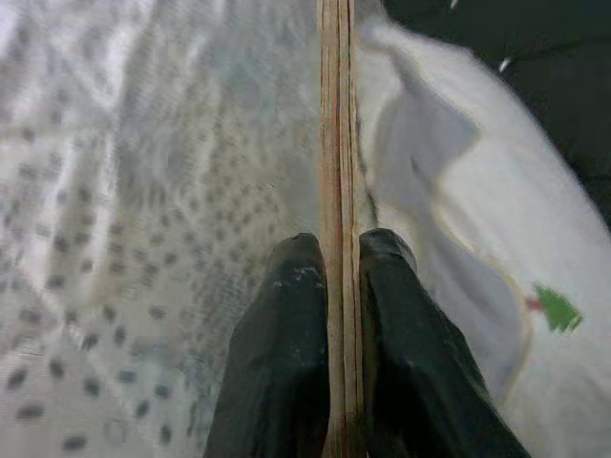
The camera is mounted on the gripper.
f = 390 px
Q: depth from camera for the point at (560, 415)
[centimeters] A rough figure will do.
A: It's 29 cm away.
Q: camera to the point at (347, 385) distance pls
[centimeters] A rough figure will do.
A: 7 cm from the camera.
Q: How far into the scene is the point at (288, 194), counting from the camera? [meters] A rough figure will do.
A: I'd estimate 0.36 m.
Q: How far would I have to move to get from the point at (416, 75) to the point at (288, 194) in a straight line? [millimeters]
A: 261 mm
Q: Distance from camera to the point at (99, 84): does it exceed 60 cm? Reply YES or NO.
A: NO
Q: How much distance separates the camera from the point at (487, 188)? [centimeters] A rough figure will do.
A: I'd estimate 38 cm.
